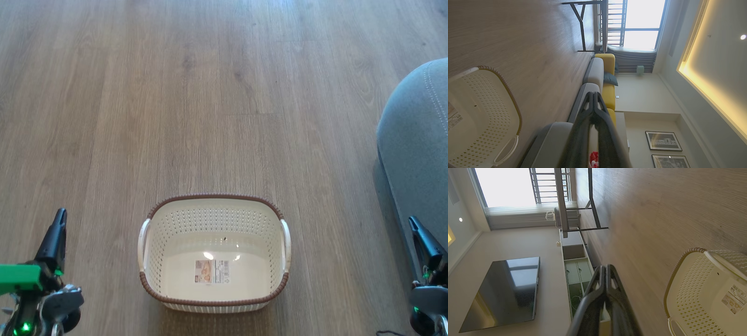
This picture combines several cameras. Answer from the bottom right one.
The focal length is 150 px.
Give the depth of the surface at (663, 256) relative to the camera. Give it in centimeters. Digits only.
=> 78.8
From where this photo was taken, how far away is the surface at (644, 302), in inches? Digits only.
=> 42.0
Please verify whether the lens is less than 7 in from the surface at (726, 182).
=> Nope.
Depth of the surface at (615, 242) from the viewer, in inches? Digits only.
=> 62.3
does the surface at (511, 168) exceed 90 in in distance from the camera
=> Yep.
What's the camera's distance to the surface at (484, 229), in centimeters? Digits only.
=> 338.8
